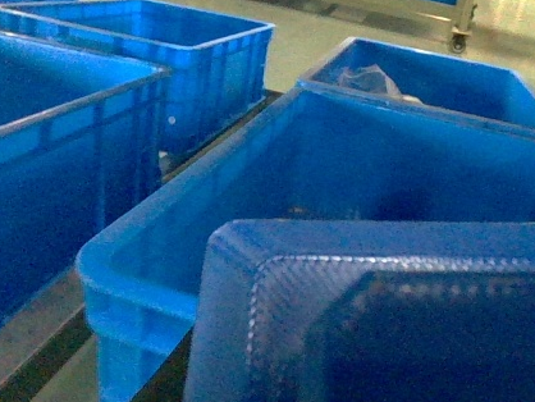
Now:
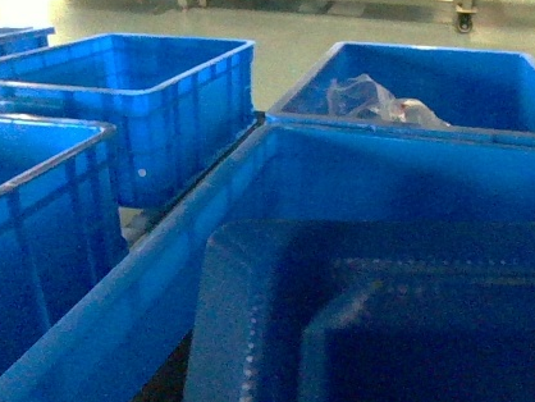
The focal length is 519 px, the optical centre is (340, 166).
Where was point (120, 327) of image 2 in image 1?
[204, 198]
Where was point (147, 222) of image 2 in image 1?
[170, 164]
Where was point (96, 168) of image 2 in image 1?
[153, 100]
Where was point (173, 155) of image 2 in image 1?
[199, 110]
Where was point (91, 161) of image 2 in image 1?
[150, 94]
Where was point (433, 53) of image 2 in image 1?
[434, 58]
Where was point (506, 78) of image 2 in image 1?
[495, 87]
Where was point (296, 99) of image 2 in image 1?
[319, 73]
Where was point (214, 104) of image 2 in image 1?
[236, 73]
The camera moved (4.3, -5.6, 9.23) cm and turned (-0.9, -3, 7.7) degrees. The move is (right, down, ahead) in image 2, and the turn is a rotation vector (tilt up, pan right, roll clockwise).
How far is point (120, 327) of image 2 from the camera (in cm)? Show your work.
Match in image 1: (204, 198)
Lens distortion: small
Without the rotation = (204, 198) rotated by (0.9, 3, -7.7) degrees = (238, 205)
Parallax in y = 205 − 327 = -122 px
Pixels from centre = 205 − 166 = 39 px
Depth = (focal length × move down − pixels from centre × move ahead) / parallax = (519 × (-5.6) − 39 × 9.23) / (-122) = (-2906.4 − 359.97) / (-122) = -3266.37 / (-122) = 26.8 cm
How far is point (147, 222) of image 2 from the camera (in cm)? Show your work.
Match in image 1: (170, 164)
Lens distortion: small
Without the rotation = (170, 164) rotated by (0.9, 3, -7.7) degrees = (200, 177)
Parallax in x = 200 − 147 = 53 px
Pixels from centre = 200 − 340 = -140 px
Depth = (focal length × move right − pixels from centre × move ahead) / parallax = (519 × 4.3 − (-140) × 9.23) / 53 = (2231.7 − (-1292.2)) / 53 = 3523.9 / 53 = 66.5 cm
